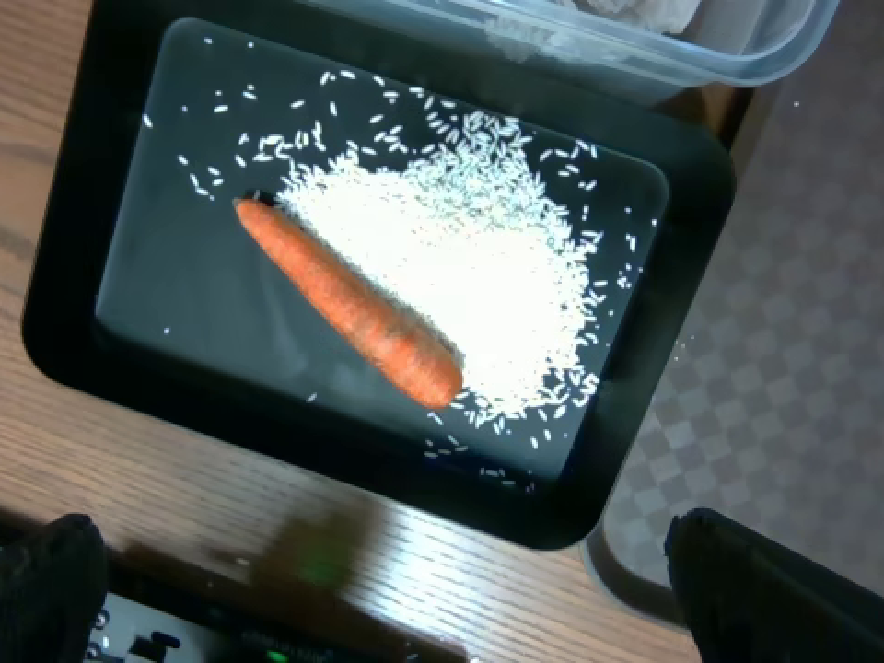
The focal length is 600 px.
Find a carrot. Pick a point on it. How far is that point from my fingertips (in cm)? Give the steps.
Where the fingertips would meet: at (375, 544), depth ≈ 9.5 cm
Carrot: at (391, 339), depth ≈ 26.4 cm
Ahead = object depth - fingertip depth = 26.4 - 9.5 = 16.9 cm
Right of the fingertips ≈ 0.5 cm
Down from the fingertips ≈ -3.1 cm
Distance = √(ahead² + right² + down²) = √(16.9² + 0.5² + (-3.1)²) = 17.2 cm
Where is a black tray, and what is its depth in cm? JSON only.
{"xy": [186, 374], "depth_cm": 30.3}
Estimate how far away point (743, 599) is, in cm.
7.5
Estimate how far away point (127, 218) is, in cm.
29.4
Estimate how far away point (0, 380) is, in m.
0.315
